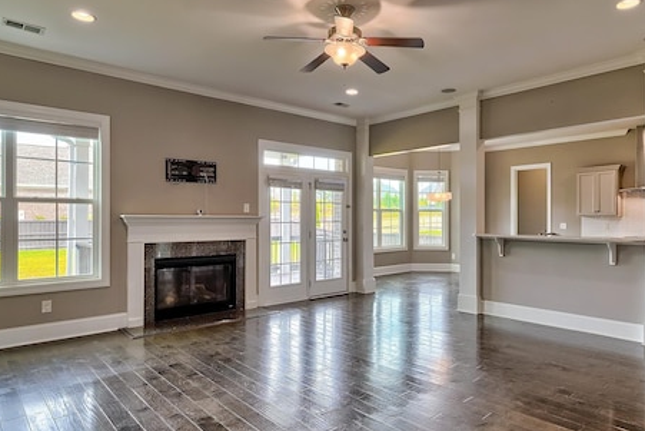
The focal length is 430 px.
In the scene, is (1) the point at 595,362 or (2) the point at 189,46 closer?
(1) the point at 595,362

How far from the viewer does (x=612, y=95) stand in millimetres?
4311

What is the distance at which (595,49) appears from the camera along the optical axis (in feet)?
13.1

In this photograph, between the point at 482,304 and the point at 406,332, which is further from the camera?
the point at 482,304

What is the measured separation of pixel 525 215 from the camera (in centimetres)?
942

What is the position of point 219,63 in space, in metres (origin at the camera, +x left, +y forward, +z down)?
(1.10, 4.94, -1.66)

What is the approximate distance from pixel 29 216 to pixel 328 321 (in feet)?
11.3

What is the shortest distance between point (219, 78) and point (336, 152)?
2.44 m

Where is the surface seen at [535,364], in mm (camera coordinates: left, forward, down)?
(-1903, 3660, 1326)

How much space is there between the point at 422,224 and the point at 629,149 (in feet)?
15.2

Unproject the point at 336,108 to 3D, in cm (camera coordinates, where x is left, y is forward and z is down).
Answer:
(-25, 675, -166)

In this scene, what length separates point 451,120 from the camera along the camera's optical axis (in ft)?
19.9

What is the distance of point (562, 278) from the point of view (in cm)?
491

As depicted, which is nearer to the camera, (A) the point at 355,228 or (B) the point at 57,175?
(B) the point at 57,175

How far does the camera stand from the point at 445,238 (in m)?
10.3

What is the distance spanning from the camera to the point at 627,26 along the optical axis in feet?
11.4

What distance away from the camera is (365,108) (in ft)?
21.9

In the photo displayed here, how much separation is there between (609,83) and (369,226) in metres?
4.23

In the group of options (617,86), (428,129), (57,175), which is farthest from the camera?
(428,129)

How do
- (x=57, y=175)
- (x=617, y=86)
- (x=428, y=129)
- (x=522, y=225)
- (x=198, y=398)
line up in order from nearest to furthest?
1. (x=198, y=398)
2. (x=617, y=86)
3. (x=57, y=175)
4. (x=428, y=129)
5. (x=522, y=225)

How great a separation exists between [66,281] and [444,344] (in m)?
4.12

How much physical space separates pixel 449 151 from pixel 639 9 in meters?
6.97

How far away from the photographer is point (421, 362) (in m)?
3.81
